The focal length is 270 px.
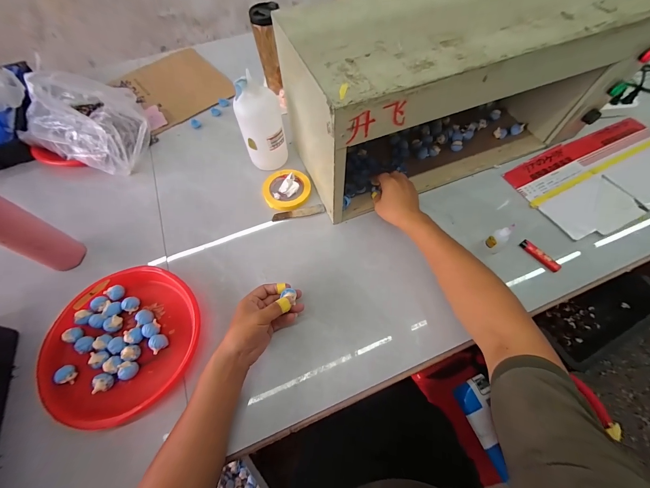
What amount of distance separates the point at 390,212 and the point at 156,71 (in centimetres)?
88.3

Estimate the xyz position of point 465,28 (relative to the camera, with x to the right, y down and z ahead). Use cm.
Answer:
(22.0, -33.7, 42.9)

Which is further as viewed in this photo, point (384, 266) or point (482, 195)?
point (482, 195)

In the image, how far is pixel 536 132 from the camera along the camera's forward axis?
26.29 inches

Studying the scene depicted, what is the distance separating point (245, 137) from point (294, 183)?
0.462ft

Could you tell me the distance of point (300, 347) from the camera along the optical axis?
48.9 centimetres

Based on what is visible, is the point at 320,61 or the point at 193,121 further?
the point at 193,121

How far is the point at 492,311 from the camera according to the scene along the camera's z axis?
400 millimetres

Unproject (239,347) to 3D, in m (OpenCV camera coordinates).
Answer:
(-0.128, 0.156, 0.412)

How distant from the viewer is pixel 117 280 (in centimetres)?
51.2

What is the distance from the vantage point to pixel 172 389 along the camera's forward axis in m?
0.439

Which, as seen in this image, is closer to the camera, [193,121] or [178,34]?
[193,121]

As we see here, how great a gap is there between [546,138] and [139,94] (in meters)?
1.116

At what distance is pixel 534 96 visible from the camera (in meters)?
0.643

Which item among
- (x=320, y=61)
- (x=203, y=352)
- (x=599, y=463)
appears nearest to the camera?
(x=599, y=463)

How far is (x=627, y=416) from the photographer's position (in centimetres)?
100.2

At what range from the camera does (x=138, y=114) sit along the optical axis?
2.144 feet

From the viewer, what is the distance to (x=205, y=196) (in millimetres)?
644

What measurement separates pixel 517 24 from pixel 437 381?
3.245ft

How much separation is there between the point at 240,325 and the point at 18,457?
14.57 inches

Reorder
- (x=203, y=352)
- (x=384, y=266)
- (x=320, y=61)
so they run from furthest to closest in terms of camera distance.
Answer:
(x=384, y=266) > (x=203, y=352) > (x=320, y=61)

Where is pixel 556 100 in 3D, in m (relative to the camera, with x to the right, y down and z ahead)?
(0.511, -0.315, 0.604)

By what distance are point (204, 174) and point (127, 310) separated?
35.0 cm
